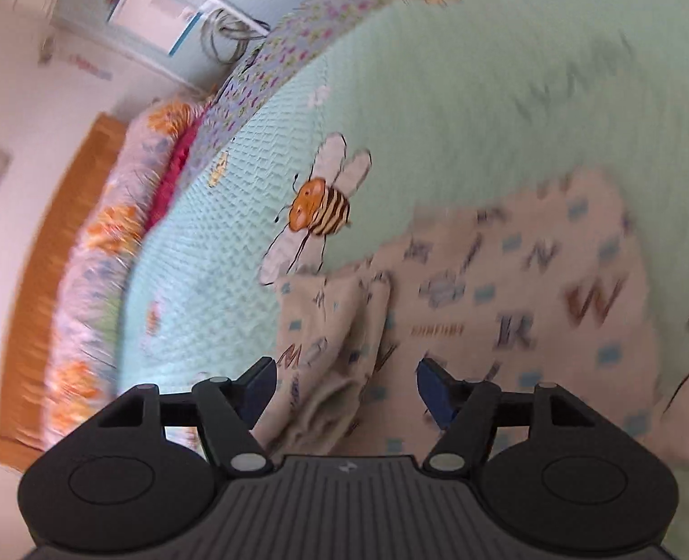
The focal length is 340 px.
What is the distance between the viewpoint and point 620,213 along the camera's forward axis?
132 mm

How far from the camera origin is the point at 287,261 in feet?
1.164

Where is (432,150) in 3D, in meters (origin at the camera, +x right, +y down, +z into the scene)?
(0.072, -0.107, 0.258)

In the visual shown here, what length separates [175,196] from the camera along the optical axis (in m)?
1.025

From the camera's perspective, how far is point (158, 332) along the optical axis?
2.119ft

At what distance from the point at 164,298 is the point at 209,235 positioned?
0.740 feet

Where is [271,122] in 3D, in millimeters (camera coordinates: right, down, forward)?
(-132, -282, 550)

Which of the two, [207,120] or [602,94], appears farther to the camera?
[207,120]

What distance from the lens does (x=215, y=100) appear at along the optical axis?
1.224m

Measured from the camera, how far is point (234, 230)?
496 millimetres

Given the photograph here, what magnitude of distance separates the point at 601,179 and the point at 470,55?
0.657 feet

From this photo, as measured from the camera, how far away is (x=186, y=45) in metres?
1.724

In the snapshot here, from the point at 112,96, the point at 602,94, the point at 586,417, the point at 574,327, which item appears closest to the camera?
the point at 586,417

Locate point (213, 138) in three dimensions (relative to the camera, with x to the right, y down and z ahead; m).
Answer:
(-0.400, -0.431, 0.908)

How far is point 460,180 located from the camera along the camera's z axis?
0.748 feet

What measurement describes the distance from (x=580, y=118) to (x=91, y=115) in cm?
223.1

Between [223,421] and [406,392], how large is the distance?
0.464ft

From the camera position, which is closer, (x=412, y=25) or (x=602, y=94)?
(x=602, y=94)

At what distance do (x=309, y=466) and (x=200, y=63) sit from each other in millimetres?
2618

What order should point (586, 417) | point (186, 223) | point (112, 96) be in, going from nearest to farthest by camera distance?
point (586, 417), point (186, 223), point (112, 96)

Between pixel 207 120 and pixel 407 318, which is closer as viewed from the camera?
pixel 407 318

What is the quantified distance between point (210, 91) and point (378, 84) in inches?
91.15

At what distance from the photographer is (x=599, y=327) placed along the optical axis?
0.402 feet
